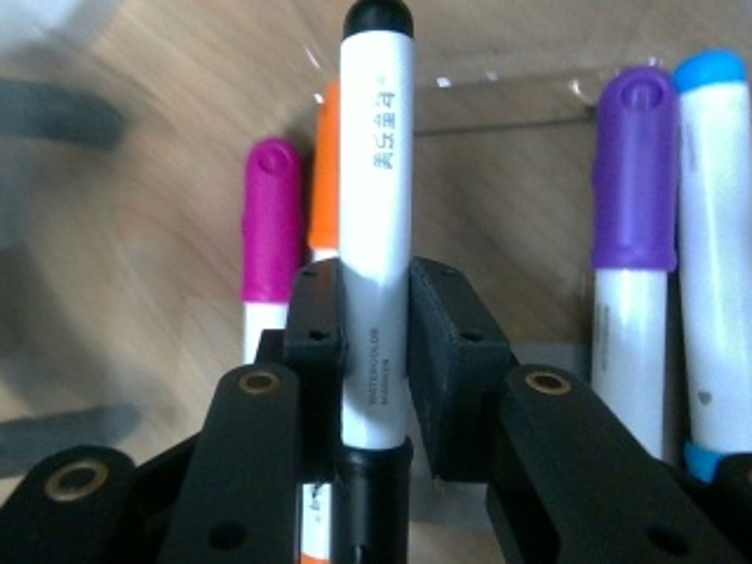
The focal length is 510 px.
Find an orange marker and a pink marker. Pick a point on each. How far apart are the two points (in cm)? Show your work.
Orange marker: pixel (323, 229), depth ≈ 13.5 cm
Pink marker: pixel (273, 207), depth ≈ 14.2 cm
Offset across the image ≈ 1.5 cm
Depth offset = 14.2 − 13.5 = 0.7 cm
Total distance = √(offset across the image² + depth offset²) = √(1.5² + 0.7²) = 1.7 cm
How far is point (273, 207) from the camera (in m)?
0.142
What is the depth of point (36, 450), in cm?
18.0
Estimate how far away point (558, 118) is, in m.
0.139
